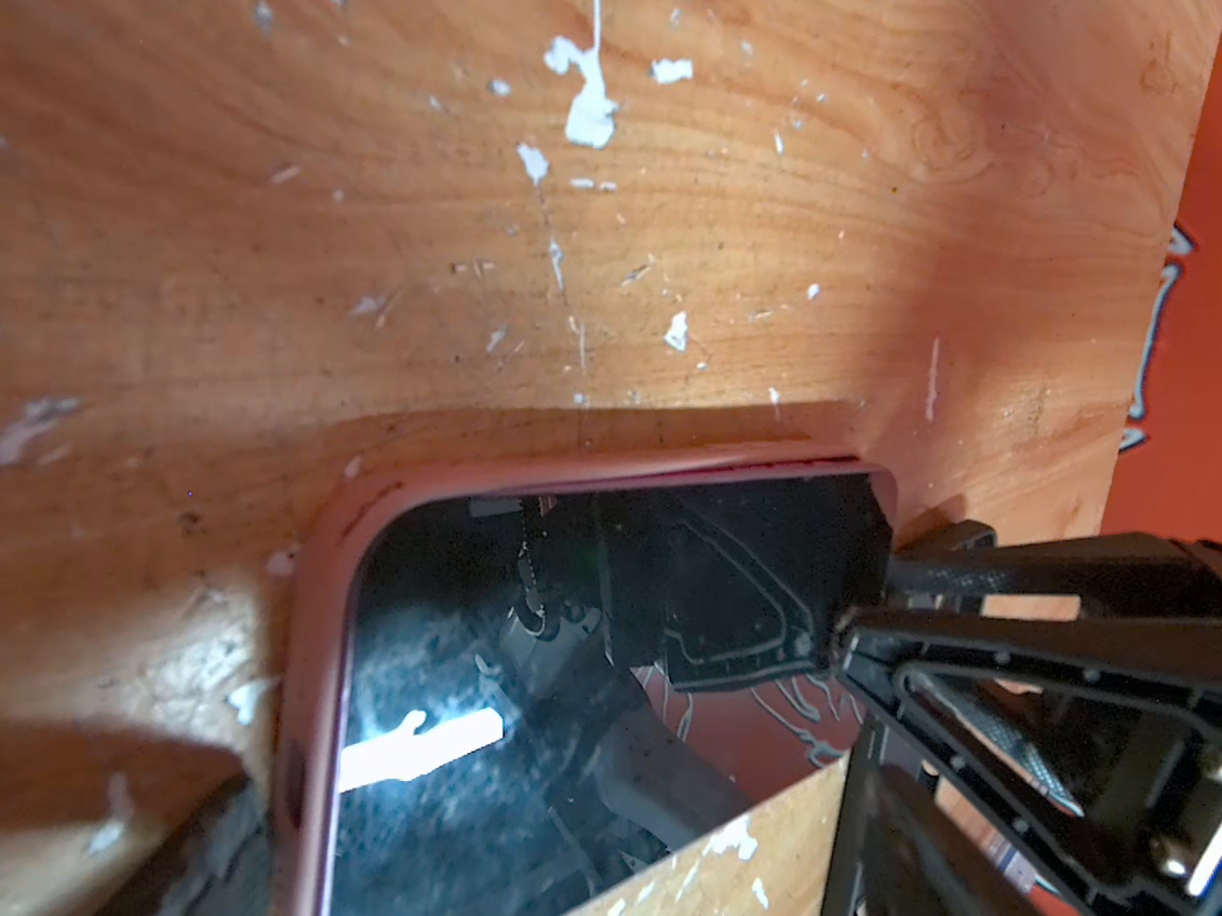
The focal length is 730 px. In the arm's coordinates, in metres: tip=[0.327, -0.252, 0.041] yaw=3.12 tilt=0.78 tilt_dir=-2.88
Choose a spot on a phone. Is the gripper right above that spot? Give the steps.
Phone: pixel (486, 766)
Spot straight below the gripper: (471, 749)
Gap right in the picture ~ 0.003 m
Gap up in the picture ~ -0.004 m
Picture right, in the arm's axes = (cos(yaw), sin(yaw)) = (cos(3.12), sin(3.12)) = (-1.000, 0.022)
Picture up, in the arm's axes = (-sin(yaw), cos(yaw)) = (-0.022, -1.000)
Move = gap right * picture right + gap up * picture up = 0.003 * (-1.000, 0.022) + (-0.004) * (-0.022, -1.000) = (-0.003, 0.004) m
New position = tip + move = (0.327, -0.252) + (-0.003, 0.004) = (0.324, -0.248) m
Distance to move = sqrt((-0.003)**2 + 0.004**2) = 0.005 m
Lined up (within 0.02 m)? 0.005 < 0.02, so yes
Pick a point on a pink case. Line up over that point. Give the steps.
Pink case: pixel (350, 506)
Spot straight below the gripper: (471, 749)
Gap right in the picture ~ -0.010 m
Gap up in the picture ~ 0.035 m
Picture right, in the arm's axes = (cos(yaw), sin(yaw)) = (cos(3.12), sin(3.12)) = (-1.000, 0.022)
Picture up, in the arm's axes = (-sin(yaw), cos(yaw)) = (-0.022, -1.000)
Move = gap right * picture right + gap up * picture up = -0.010 * (-1.000, 0.022) + 0.035 * (-0.022, -1.000) = (0.009, -0.035) m
New position = tip + move = (0.327, -0.252) + (0.009, -0.035) = (0.336, -0.287) m
Distance to move = sqrt(0.009**2 + (-0.035)**2) = 0.036 m
Lined up before moving (within 0.02 m)? 0.036 >= 0.02, so no
